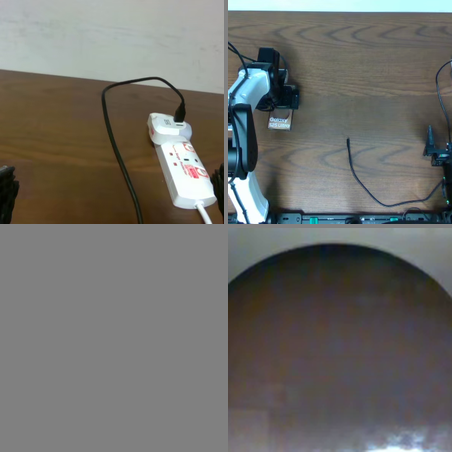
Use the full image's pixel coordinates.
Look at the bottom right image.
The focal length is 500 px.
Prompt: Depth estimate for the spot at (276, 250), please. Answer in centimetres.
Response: Estimated at 6.9 centimetres.

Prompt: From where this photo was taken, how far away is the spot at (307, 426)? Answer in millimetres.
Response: 84 millimetres from the camera.

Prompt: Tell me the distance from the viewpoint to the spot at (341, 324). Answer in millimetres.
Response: Looks like 76 millimetres.

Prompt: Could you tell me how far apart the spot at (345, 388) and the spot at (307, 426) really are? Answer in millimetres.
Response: 10 millimetres

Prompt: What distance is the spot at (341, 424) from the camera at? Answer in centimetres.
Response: It's 8.4 centimetres away.

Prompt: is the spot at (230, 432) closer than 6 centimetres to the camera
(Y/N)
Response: N

